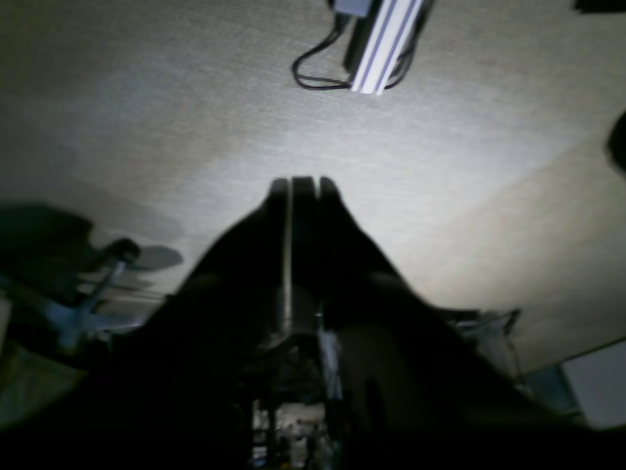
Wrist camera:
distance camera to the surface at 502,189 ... 102.5cm
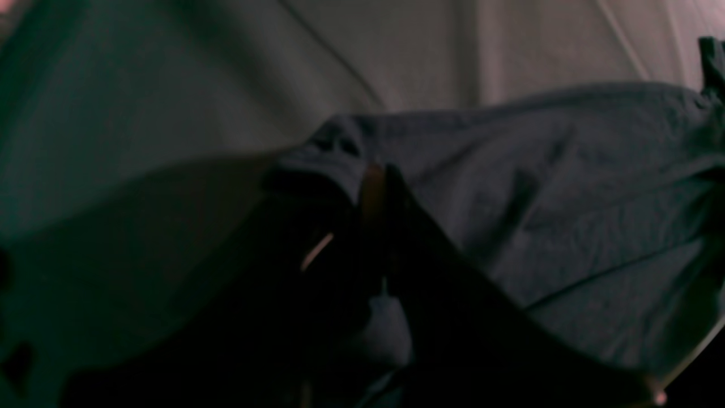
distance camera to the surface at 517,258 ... 18.3cm
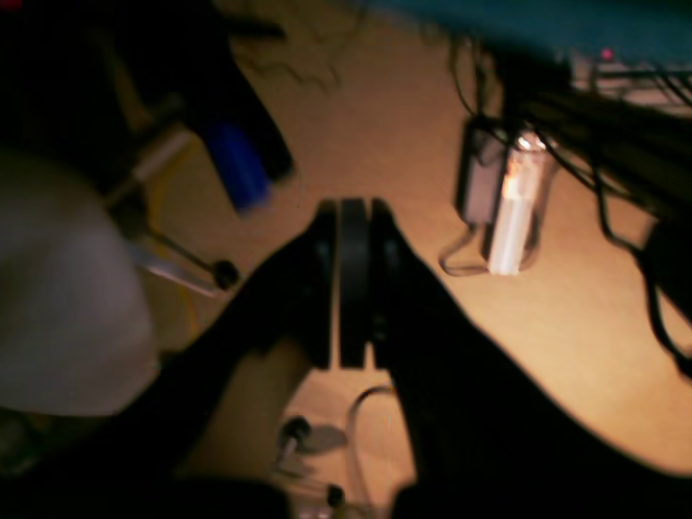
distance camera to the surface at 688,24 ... 10.5cm
